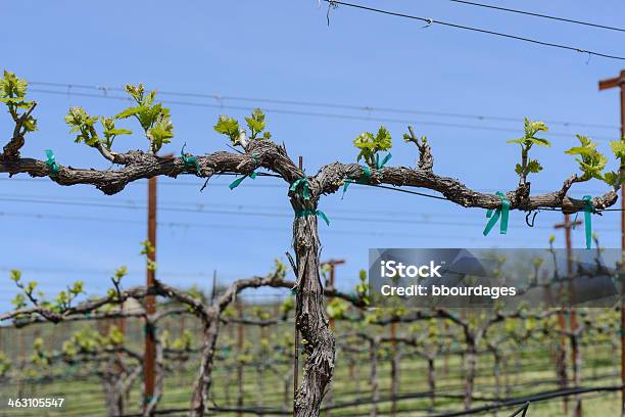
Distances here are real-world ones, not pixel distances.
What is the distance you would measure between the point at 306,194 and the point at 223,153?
1.38 ft

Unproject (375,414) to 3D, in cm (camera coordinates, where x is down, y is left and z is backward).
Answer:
(282, -86, -2259)

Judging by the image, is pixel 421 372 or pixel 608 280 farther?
pixel 421 372

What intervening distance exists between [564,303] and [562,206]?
1325cm

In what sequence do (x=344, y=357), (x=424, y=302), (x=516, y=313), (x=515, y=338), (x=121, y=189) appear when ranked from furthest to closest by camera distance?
(x=344, y=357), (x=515, y=338), (x=516, y=313), (x=424, y=302), (x=121, y=189)

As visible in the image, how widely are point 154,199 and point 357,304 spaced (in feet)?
8.55

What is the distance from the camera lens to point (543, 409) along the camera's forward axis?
90.4ft

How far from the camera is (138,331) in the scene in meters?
43.0

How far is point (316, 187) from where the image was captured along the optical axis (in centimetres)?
756

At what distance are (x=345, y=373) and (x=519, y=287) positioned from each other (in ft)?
91.8

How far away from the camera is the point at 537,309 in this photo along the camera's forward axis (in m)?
31.9

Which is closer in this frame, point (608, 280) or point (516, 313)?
point (608, 280)

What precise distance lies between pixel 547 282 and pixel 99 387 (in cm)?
2375

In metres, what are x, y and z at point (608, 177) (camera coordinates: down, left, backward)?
(-0.19, -1.76, -9.82)

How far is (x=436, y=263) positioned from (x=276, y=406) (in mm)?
22226

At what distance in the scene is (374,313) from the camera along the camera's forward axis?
66.3 ft

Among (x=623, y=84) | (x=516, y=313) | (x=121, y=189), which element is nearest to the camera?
(x=121, y=189)

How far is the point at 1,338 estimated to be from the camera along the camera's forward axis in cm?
4447

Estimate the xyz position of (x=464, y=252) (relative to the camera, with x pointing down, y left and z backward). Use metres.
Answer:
(0.26, -0.90, -9.80)

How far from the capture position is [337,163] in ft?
26.1

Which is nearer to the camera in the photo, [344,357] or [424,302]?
[424,302]

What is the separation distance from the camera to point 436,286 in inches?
379

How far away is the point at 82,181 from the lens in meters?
7.02
